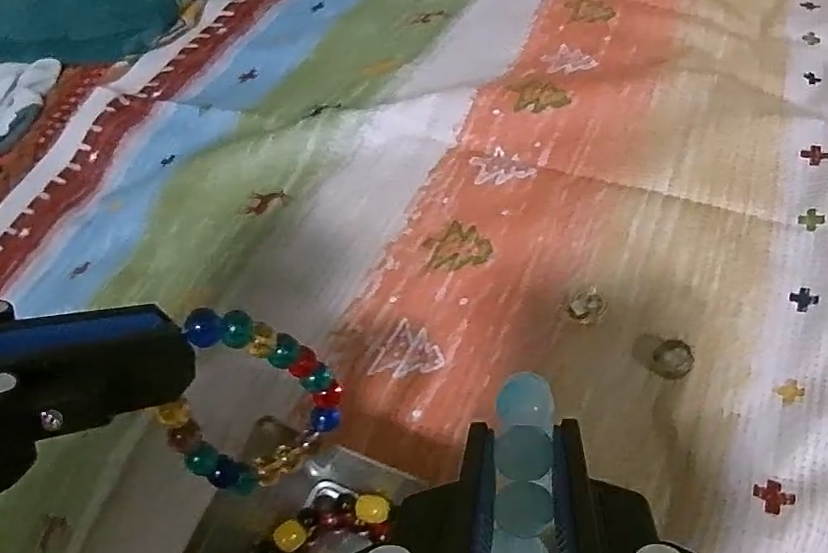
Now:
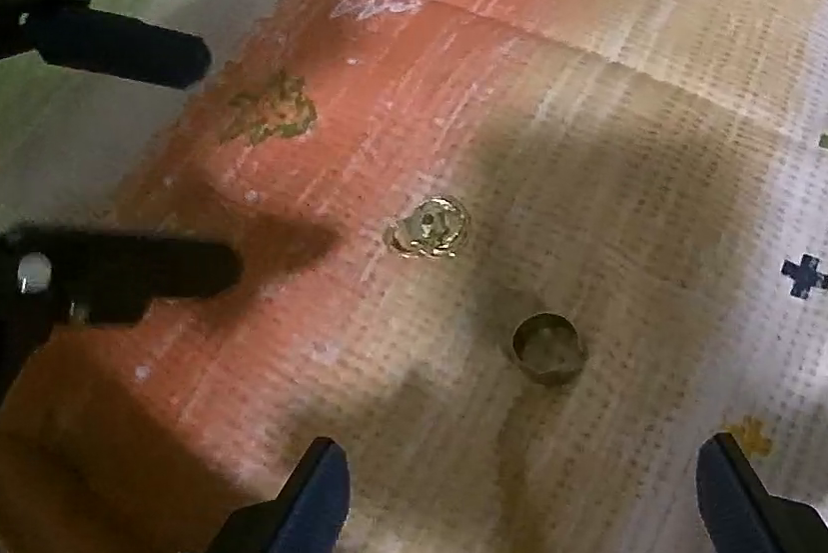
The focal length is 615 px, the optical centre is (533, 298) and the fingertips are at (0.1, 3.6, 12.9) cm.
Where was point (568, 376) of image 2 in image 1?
[685, 372]
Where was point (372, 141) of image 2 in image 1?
[534, 261]
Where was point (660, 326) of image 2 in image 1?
[727, 341]
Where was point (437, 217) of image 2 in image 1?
[591, 300]
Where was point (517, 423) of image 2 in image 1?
[663, 403]
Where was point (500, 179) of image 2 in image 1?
[620, 274]
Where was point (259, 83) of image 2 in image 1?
[439, 231]
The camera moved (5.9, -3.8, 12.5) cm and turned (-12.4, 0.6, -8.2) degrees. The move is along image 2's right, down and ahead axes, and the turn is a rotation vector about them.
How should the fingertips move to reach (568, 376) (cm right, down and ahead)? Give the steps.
Match in image 1: (685, 372)
Lens distortion: small
With the camera's turn undone = (685, 372) rotated by (12.4, -0.6, 8.2) degrees = (675, 259)
Disparity in y = 259 − 376 = -117 px
Pixels from centre = 259 − 298 = -39 px
Depth = (focal length × move down − pixels from centre × move ahead) / disparity = (615 × (-3.8) − (-39) × 12.5) / (-117) = (-2337 − (-487.5)) / (-117) = -1849.5 / (-117) = 15.8 cm
Right of the camera = (x − centre x) × depth / focal length = (568 − 533) × 15.8 / 615 = 0.9 cm
Down from the camera = (y − centre y) × depth / focal length = (376 − 298) × 15.8 / 615 = 2.0 cm
From the fingertips = (right, down, depth) − fingertips = (0.9, 2.0, 15.8) − (0.1, 3.6, 12.9) = (0.8, -1.6, 2.9) cm
Between the fingers? no
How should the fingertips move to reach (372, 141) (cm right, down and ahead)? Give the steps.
Match in image 1: (534, 261)
Lens distortion: small
With the camera's turn undone = (534, 261) rotated by (12.4, -0.6, 8.2) degrees = (543, 124)
Disparity in x = 543 − 372 = 171 px
Pixels from centre = 543 − 533 = 10 px
Depth = (focal length × move right − pixels from centre × move ahead) / disparity = (615 × 5.9 − 10 × 12.5) / 171 = (3628.5 − 125) / 171 = 3503.5 / 171 = 20.5 cm
Right of the camera ≈ -5.6 cm
Down from the camera ≈ -5.5 cm
From the fingertips = (right, down, depth) − fingertips = (-5.6, -5.5, 20.5) − (0.1, 3.6, 12.9) = (-5.7, -9.1, 7.6) cm
Between the fingers? no
